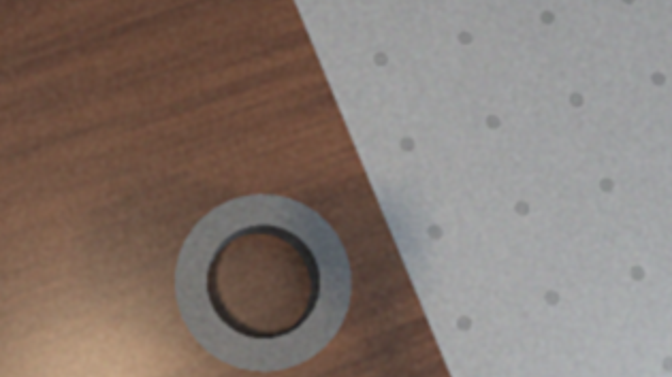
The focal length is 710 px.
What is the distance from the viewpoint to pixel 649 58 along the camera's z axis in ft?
0.84

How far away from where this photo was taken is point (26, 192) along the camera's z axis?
0.679ft

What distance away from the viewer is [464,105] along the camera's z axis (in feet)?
0.79

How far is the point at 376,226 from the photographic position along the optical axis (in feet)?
0.74

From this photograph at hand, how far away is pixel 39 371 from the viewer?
7.77 inches

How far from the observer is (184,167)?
0.714 feet
